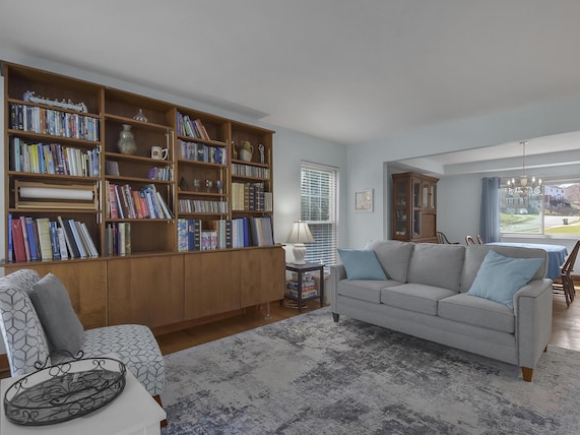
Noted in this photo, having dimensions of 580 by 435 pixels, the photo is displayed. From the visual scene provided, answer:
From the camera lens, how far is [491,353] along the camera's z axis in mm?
2394

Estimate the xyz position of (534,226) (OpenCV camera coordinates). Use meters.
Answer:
(5.02, 0.18, 6.40)

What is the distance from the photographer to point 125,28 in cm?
220

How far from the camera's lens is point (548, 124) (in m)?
3.51

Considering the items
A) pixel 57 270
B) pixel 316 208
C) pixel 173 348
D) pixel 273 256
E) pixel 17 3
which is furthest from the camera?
pixel 316 208

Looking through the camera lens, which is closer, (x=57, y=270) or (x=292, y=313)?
(x=57, y=270)

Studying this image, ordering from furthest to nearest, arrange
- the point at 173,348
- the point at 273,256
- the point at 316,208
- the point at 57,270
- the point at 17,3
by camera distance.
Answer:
the point at 316,208, the point at 273,256, the point at 173,348, the point at 57,270, the point at 17,3

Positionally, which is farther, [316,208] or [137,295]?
[316,208]

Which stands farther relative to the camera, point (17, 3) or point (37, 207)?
point (37, 207)

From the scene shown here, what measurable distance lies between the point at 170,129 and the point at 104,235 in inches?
46.9

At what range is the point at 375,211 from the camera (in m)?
5.14

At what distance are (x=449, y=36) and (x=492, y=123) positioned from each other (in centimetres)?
220

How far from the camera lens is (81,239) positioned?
2.65 meters

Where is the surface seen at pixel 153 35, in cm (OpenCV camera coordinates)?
(-97, -130, 227)

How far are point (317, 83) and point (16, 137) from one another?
255 cm

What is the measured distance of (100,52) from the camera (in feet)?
8.31

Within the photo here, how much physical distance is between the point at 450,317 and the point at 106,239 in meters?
3.01

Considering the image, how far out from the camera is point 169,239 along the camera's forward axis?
10.7ft

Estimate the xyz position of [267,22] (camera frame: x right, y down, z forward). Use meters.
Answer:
(-0.15, -1.30, 2.12)

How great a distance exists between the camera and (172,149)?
10.6ft

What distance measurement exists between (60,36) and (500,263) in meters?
3.89

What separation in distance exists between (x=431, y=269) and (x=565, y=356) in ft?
4.09

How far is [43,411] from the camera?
106 cm
